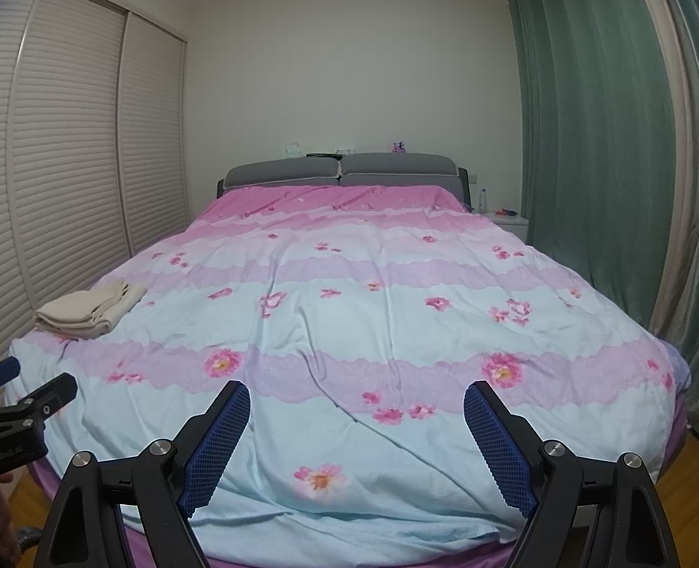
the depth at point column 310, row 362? ~49.3 centimeters
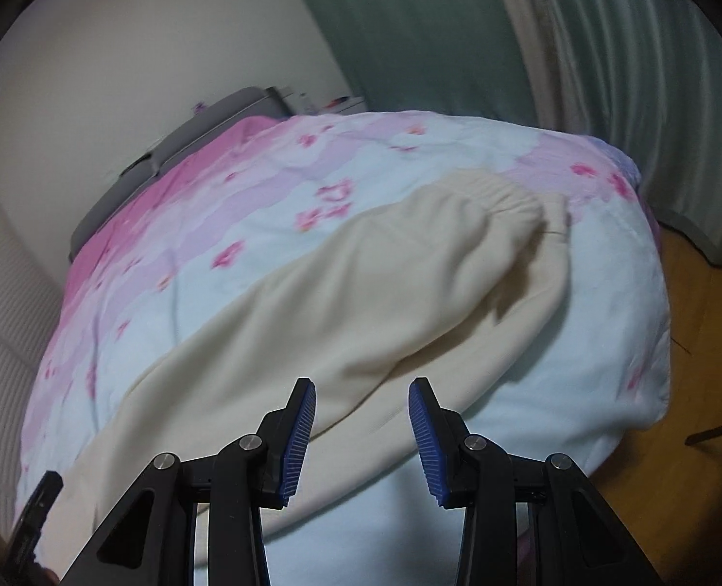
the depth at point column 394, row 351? ~20.8 centimeters
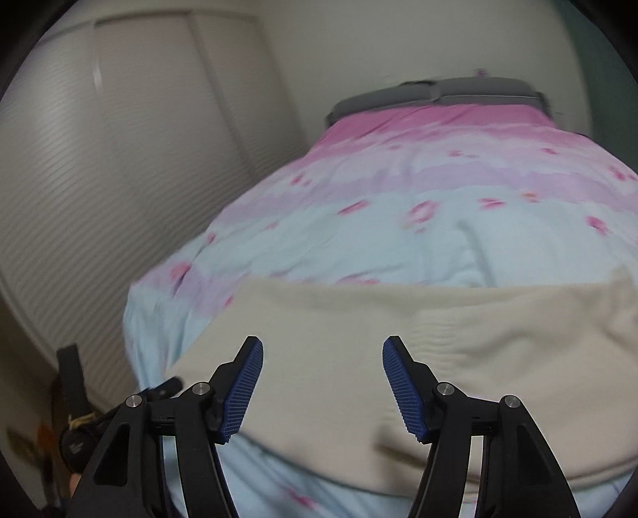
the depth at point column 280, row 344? ~29.9 centimeters
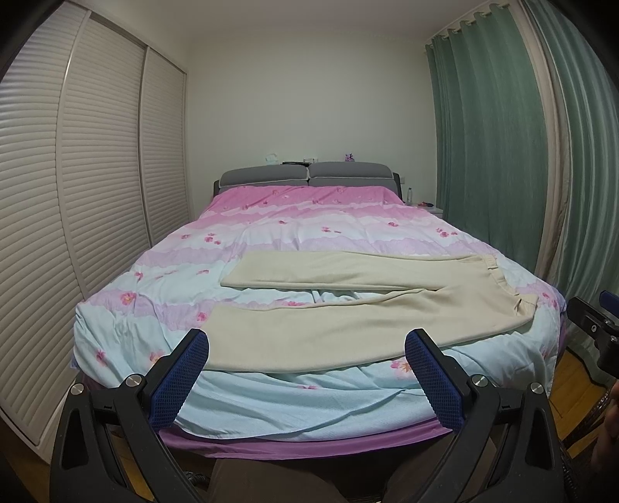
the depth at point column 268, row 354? ~43.2 centimeters
